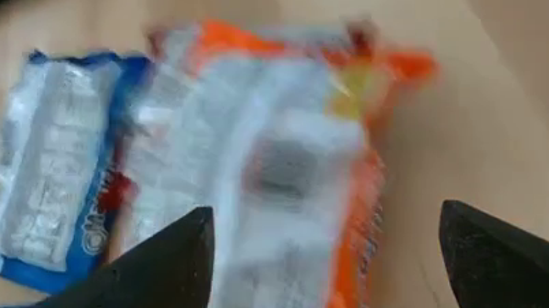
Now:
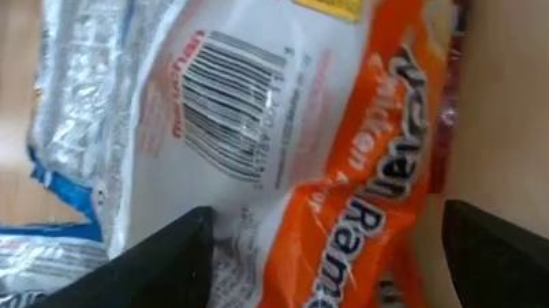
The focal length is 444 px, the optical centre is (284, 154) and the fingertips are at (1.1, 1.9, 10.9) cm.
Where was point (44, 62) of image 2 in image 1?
[7, 158]
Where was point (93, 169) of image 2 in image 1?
[65, 256]
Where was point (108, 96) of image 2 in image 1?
[85, 195]
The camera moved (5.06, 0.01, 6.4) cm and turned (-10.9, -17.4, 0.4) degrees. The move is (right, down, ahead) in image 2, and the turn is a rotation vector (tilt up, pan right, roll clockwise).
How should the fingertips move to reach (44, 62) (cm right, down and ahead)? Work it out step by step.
Match in image 1: (7, 158)
Lens distortion: small
Without the rotation = (7, 158) rotated by (10.9, 17.4, -0.4) degrees = (166, 78)
Shift in x = 166 − 44 = 122 px
Pixels from centre = 166 − 284 = -118 px
Depth = (focal length × move right − pixels from centre × move ahead) ÷ shift = (444 × 5.06 − (-118) × 6.4) ÷ 122 = (2246.64 − (-755.2)) ÷ 122 = 3001.84 ÷ 122 = 24.6 cm
Right of the camera = (x − centre x) × depth ÷ focal length = (44 − 284) × 24.6 ÷ 444 = -13.3 cm
Down from the camera = (y − centre y) × depth ÷ focal length = (62 − 154) × 24.6 ÷ 444 = -5.1 cm
From the fingertips = (right, down, depth) − fingertips = (-13.3, -5.1, 24.6) − (1.1, 1.9, 10.9) = (-14.4, -7.0, 13.7) cm
Is that point where the fingertips would close? no
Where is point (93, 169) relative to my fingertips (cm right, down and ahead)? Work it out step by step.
Match in image 1: (65, 256)
Lens distortion: small
Without the rotation = (65, 256) rotated by (10.9, 17.4, -0.4) degrees = (219, 165)
Shift in x = 219 − 93 = 126 px
Pixels from centre = 219 − 284 = -65 px
Depth = (focal length × move right − pixels from centre × move ahead) ÷ shift = (444 × 5.06 − (-65) × 6.4) ÷ 126 = (2246.64 − (-416)) ÷ 126 = 2662.64 ÷ 126 = 21.1 cm
Right of the camera = (x − centre x) × depth ÷ focal length = (93 − 284) × 21.1 ÷ 444 = -9.1 cm
Down from the camera = (y − centre y) × depth ÷ focal length = (169 − 154) × 21.1 ÷ 444 = 0.7 cm
From the fingertips = (right, down, depth) − fingertips = (-9.1, 0.7, 21.1) − (1.1, 1.9, 10.9) = (-10.2, -1.2, 10.2) cm
Is that point where the fingertips would close? no
